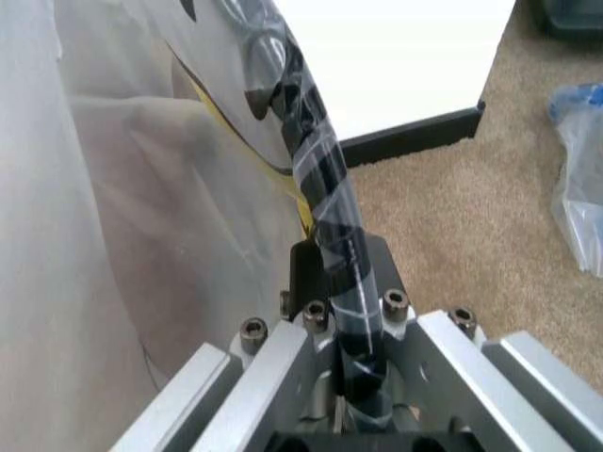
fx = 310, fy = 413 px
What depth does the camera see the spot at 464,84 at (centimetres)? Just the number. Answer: 48.1
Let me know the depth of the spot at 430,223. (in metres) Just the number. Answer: 0.488
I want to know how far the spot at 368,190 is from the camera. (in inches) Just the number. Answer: 20.7
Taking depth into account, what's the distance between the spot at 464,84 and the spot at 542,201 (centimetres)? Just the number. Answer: 18.8
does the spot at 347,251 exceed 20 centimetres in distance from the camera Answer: No
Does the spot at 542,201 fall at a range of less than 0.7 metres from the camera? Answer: Yes
